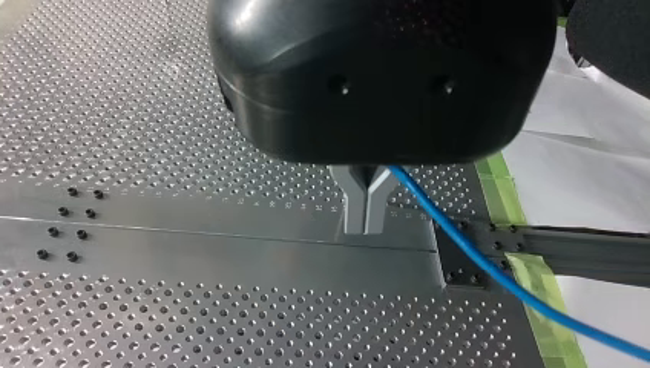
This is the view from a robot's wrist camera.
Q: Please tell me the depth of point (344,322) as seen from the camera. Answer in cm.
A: 50.0 centimeters
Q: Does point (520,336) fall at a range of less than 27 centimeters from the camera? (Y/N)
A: N
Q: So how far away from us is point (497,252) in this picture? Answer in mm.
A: 595 millimeters
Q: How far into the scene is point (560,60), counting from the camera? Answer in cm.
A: 100.3 centimeters
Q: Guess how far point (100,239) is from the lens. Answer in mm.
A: 523 millimeters
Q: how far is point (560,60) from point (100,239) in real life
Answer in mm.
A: 954 millimeters
